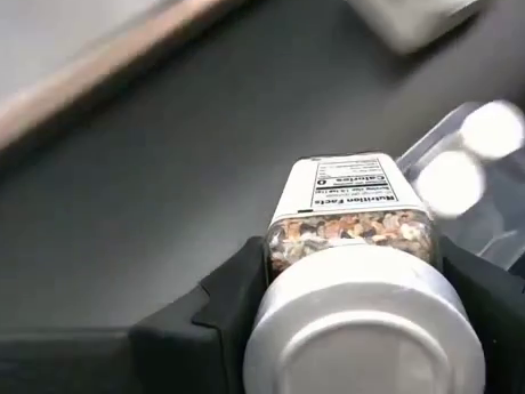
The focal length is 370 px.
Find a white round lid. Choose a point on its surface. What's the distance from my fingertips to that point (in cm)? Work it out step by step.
Where the fingertips would meet: at (348, 257), depth ≈ 11.0 cm
White round lid: at (364, 330), depth ≈ 6.6 cm
Forward = object depth - fingertip depth = 6.6 - 11.0 = -4.4 cm
Right of the fingertips ≈ -0.1 cm
Down from the fingertips ≈ 0.6 cm
Distance = √(forward² + right² + down²) = √((-4.4)² + (-0.1)² + 0.6²) = 4.4 cm
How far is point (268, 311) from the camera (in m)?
0.069
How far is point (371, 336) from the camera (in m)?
0.067
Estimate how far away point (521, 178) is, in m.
0.353
